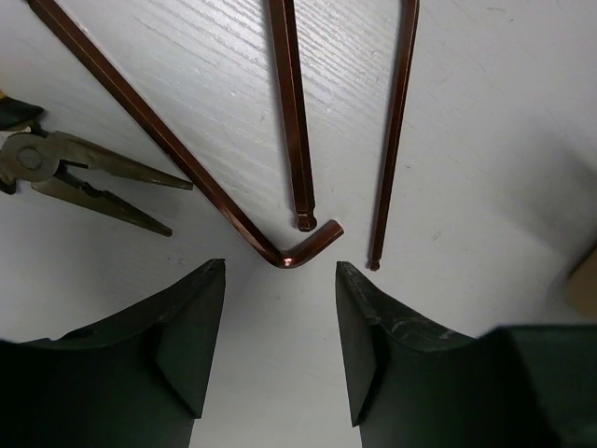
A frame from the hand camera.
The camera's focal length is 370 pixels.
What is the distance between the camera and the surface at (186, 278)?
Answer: Somewhere near 119 mm.
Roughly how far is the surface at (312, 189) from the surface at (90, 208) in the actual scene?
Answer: It's about 98 mm.
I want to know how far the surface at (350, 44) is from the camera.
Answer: I'd estimate 161 mm.
